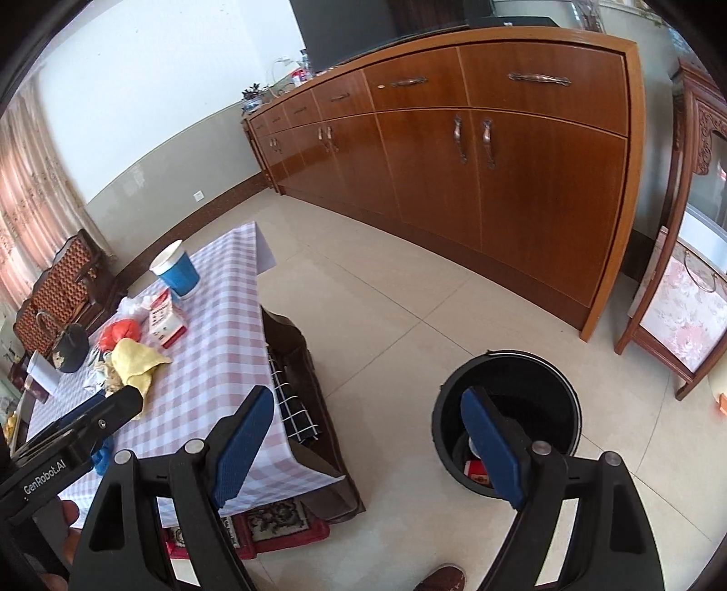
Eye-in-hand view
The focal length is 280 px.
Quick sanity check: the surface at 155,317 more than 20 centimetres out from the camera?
Yes.

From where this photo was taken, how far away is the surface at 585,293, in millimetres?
555 millimetres.

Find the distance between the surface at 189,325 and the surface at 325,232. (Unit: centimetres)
115.7 centimetres.

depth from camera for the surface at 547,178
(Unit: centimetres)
47.4 centimetres.

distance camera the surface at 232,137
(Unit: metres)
2.024 metres.

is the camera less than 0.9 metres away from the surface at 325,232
No.

